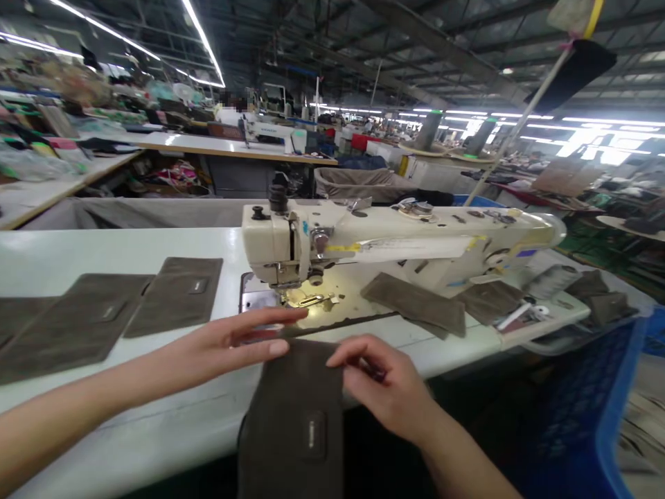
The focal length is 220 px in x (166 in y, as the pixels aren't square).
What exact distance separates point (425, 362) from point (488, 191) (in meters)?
3.324

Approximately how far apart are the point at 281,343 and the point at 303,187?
2.000 metres

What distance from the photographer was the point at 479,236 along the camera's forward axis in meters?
0.311

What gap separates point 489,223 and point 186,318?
1.605ft

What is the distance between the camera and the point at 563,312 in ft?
1.349

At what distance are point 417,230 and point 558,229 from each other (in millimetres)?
373

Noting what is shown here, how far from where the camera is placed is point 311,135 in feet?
5.658

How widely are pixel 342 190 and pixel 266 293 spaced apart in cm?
106.1

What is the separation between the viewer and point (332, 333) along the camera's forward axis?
0.338 meters

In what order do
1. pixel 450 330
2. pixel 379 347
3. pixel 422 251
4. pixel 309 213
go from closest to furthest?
pixel 379 347 → pixel 309 213 → pixel 422 251 → pixel 450 330

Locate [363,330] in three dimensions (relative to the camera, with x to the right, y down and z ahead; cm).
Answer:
(5.2, 17.2, 34.5)

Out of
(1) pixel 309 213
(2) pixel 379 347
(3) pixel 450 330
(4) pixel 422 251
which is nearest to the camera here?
(2) pixel 379 347

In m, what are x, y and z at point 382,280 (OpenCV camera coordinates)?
(0.101, 0.080, 0.417)

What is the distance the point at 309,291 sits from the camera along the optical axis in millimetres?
415

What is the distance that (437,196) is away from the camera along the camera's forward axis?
122.7 cm

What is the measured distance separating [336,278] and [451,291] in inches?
9.73

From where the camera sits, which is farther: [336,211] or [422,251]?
[422,251]

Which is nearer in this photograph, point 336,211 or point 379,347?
point 379,347

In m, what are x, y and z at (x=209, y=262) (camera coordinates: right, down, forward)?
(-0.228, 0.033, 0.457)

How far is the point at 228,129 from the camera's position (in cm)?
235.7

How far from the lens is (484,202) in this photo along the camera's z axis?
1397mm

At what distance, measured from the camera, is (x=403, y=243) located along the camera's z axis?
28.4 cm

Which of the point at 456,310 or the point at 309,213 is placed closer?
the point at 309,213
